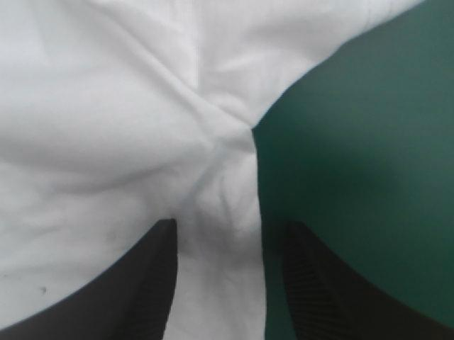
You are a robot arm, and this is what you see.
Q1. by how far is the fabric @ [133, 99] above or below the gripper axis in the wrist cam image
A1. 5.0 cm up.

Q2. Need the left-right offset of the fabric @ [133, 99] wrt the fingertips.
A2. 3.1 cm left.

Q3. Along the line the hand is pointing, how far ahead of the fingertips does the fabric @ [133, 99] lie?
A3. ~0.7 cm.

